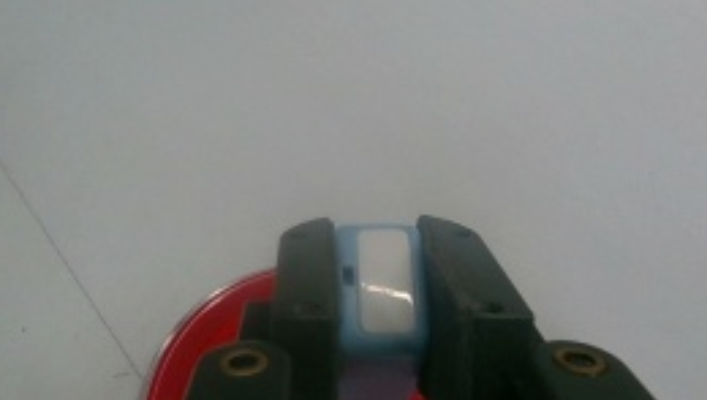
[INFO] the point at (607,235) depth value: 18.3 cm
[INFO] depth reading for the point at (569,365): 7.1 cm
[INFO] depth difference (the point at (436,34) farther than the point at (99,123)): 4.1 cm
